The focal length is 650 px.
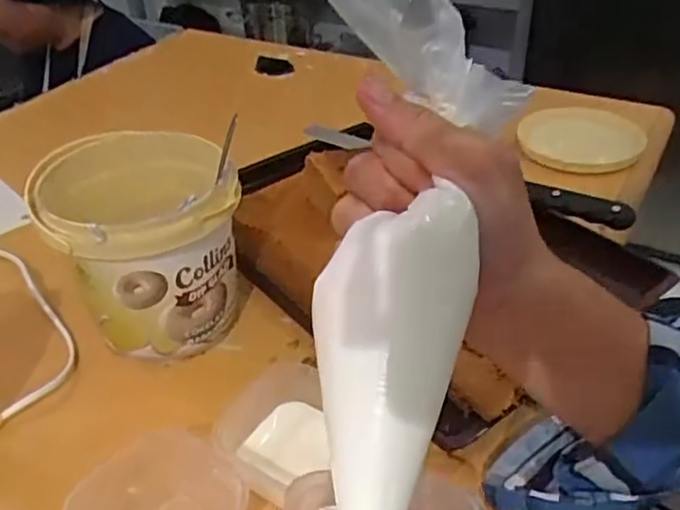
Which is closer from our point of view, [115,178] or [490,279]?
[490,279]

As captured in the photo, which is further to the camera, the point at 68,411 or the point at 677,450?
the point at 68,411

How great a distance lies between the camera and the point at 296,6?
2.154 m

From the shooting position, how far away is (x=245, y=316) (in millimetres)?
497

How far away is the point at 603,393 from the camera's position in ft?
0.929

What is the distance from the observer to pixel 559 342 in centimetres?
27.5

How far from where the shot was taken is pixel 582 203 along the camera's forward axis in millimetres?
516

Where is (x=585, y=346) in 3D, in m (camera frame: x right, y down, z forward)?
(0.104, 0.039, 0.276)

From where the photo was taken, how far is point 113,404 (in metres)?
0.433

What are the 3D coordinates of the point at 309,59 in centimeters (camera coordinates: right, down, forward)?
(-4.2, -26.8, 91.1)

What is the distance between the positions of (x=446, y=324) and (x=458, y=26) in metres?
0.118

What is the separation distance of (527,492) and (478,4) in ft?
6.357

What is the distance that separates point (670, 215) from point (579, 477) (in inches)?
68.57

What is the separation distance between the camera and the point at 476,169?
0.249 m

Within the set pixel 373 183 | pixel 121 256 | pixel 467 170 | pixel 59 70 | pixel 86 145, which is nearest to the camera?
pixel 467 170

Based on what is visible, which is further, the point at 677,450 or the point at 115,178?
the point at 115,178

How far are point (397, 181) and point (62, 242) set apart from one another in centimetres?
22.8

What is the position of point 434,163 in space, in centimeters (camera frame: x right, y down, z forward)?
(3.6, -3.5, 25.2)

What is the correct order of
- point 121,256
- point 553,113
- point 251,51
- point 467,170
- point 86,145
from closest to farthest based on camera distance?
point 467,170 < point 121,256 < point 86,145 < point 553,113 < point 251,51

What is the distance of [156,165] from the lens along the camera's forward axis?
0.485 meters

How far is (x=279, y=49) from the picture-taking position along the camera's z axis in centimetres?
94.5

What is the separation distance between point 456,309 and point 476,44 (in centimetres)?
222.0

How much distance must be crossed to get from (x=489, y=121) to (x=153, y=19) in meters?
2.408
